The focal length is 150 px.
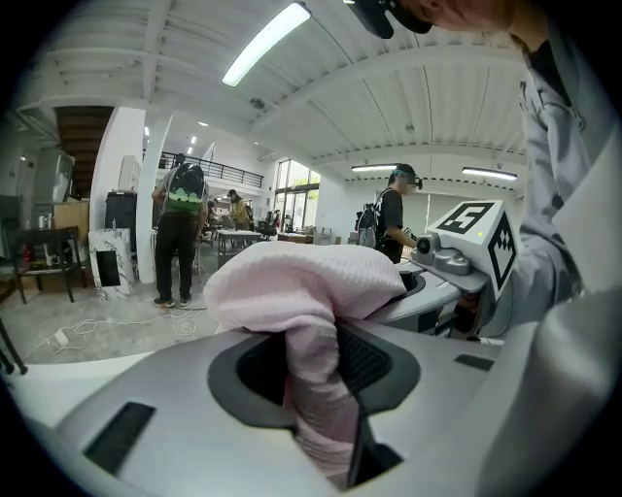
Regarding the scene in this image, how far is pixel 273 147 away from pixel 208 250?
2567 millimetres

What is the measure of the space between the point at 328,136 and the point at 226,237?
8.854ft

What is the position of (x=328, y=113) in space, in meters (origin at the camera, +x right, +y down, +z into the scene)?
(0.277, -2.155, 1.824)

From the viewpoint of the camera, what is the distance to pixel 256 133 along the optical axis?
90.09 inches

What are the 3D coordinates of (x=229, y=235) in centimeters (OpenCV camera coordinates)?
(-131.9, -21.7, 219.1)

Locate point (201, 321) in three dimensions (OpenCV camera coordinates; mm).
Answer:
(-1060, 708, 1138)

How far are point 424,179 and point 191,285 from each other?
5.897 metres

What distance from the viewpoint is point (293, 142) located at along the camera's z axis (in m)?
2.839

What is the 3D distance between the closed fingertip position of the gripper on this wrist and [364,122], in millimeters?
2937

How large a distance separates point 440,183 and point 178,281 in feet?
20.649

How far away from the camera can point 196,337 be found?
37.19 inches

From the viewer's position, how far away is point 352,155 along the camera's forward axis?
2.968 metres

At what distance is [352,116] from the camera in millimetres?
1825

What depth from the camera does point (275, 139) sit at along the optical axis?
8.582ft

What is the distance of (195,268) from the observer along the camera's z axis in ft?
6.236

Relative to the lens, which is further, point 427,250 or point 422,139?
point 422,139

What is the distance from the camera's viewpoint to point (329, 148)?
2.953 m

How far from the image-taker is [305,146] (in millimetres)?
2975

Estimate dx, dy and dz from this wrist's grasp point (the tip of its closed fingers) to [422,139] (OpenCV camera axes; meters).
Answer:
(1.956, -2.002, 1.758)

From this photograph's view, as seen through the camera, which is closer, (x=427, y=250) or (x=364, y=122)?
(x=427, y=250)

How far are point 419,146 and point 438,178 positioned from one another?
1.830 metres

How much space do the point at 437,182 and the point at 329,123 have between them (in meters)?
3.527
